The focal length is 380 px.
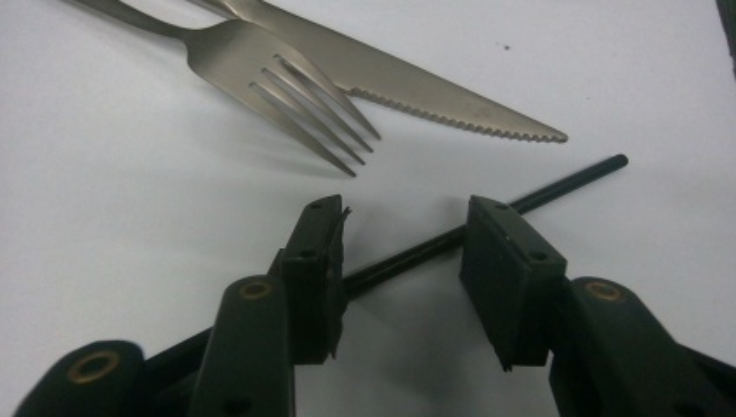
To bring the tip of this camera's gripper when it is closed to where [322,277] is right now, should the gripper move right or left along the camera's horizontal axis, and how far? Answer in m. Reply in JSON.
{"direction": "left", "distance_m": 0.017}

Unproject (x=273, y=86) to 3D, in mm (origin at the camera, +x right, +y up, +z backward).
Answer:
(-27, 35, -109)

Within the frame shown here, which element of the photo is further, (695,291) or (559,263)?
(695,291)

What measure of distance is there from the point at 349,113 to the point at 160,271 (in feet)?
0.242

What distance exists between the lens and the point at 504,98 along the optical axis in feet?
0.426

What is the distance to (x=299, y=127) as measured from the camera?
112 mm

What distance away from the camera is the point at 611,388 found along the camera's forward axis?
0.050 metres

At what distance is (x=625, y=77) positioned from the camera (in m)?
0.133

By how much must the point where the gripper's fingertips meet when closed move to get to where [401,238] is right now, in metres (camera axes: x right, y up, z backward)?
(0.001, -0.003, -0.001)

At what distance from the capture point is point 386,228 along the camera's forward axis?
114 mm

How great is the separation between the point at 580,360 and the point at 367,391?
0.193 feet

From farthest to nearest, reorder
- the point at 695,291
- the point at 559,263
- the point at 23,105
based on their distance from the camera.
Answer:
1. the point at 23,105
2. the point at 695,291
3. the point at 559,263

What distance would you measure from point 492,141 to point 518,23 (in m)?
0.053

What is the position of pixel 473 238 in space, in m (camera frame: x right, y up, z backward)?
(0.025, -0.007, -0.089)

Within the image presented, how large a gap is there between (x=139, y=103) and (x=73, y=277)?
0.060 meters

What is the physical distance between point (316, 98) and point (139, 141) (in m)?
0.062

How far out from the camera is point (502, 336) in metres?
0.076

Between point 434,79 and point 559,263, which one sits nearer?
point 559,263

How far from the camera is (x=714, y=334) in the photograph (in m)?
0.105

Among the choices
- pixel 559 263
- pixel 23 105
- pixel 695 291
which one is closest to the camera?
pixel 559 263

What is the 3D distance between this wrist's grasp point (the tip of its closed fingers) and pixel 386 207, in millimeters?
8

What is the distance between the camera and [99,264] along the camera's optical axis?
111 mm

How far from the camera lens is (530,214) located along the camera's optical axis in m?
0.116

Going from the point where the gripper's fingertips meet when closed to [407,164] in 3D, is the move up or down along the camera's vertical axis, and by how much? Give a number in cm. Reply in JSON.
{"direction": "up", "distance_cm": 2.1}

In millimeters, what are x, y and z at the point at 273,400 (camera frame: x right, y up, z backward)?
(-11, -23, -46)

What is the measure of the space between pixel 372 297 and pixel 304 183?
4.1cm
